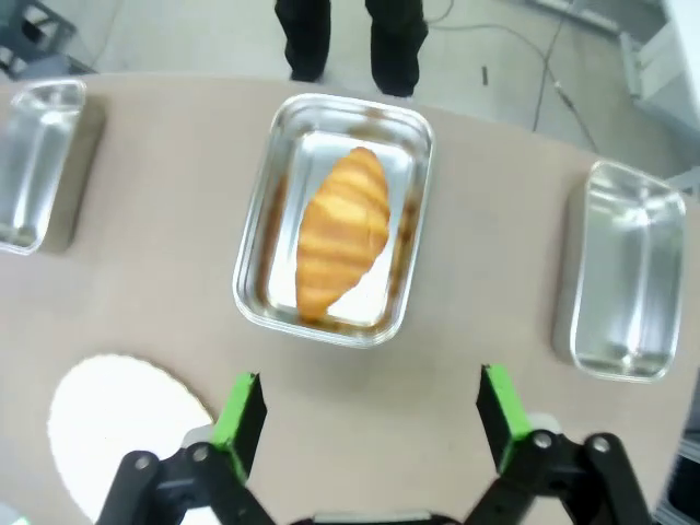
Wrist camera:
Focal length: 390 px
[request] can you tell me if the bread is down or up from the container seen at 317,128 in the picture?
[reply] down
[request] Quick check: is the bread less than 1 inch wide?
[reply] no
